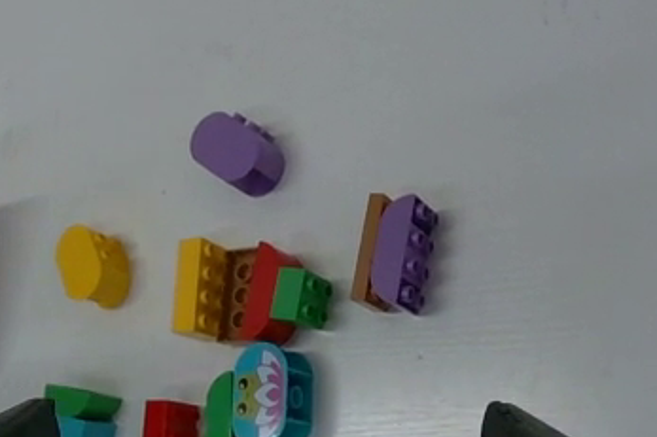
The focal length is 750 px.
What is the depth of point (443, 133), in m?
0.442
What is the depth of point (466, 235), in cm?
42.2
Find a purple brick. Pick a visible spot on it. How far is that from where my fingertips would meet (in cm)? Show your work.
Where the fingertips would meet: at (267, 419), depth: about 14.9 cm
Purple brick: at (231, 148), depth: about 48.6 cm
Forward = object depth - fingertip depth = 48.6 - 14.9 = 33.7 cm
Right of the fingertips: about -3.7 cm
Down from the fingertips: about -13.4 cm
Total distance = sqrt(forward^2 + right^2 + down^2) = sqrt(33.7^2 + (-3.7)^2 + (-13.4)^2) = 36.5 cm
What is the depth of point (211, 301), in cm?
48.0
